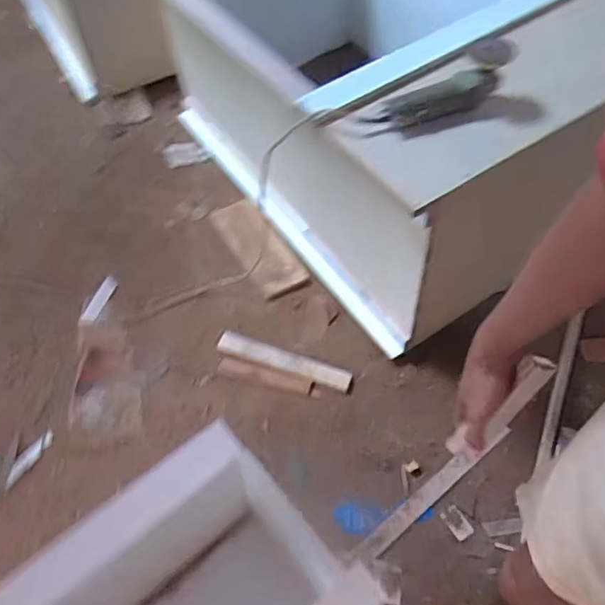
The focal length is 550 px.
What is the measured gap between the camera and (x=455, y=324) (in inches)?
60.32

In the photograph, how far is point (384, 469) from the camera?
1376 millimetres

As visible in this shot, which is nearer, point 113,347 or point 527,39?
point 527,39

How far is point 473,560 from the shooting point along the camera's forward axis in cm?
126.3

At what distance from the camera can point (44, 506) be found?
1.317 m

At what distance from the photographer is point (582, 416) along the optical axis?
1.424m

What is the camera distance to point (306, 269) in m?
1.721

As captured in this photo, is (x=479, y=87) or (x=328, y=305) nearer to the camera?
(x=479, y=87)

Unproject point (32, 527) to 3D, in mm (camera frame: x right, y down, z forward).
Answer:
(-636, 530, 1283)

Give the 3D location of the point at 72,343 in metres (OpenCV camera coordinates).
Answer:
(-0.701, 0.125, 1.660)

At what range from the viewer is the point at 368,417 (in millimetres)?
1458

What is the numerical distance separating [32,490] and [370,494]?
2.694 feet

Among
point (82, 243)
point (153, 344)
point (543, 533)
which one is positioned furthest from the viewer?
point (82, 243)

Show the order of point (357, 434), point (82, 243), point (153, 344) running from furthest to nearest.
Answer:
point (82, 243), point (153, 344), point (357, 434)

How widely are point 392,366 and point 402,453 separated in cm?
23.7

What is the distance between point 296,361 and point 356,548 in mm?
503

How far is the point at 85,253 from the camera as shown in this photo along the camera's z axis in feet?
5.808

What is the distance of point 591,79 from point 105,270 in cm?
139.6

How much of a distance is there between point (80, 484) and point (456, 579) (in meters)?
0.921

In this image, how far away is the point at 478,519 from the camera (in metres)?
1.313

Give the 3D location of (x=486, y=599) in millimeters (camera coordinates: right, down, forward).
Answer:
(397, 642, 1205)

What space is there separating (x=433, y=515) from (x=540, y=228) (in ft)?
2.461

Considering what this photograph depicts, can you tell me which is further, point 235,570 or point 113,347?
point 113,347
